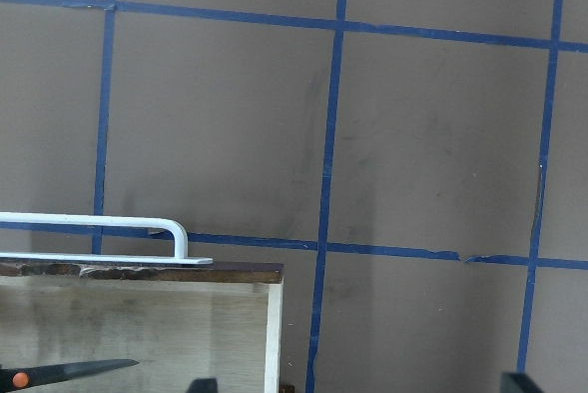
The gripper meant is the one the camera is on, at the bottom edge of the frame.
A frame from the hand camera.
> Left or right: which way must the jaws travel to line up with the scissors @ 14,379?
left
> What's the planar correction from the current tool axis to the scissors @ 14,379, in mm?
219mm to the left, 65mm down
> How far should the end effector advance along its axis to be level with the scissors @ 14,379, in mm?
roughly 144mm
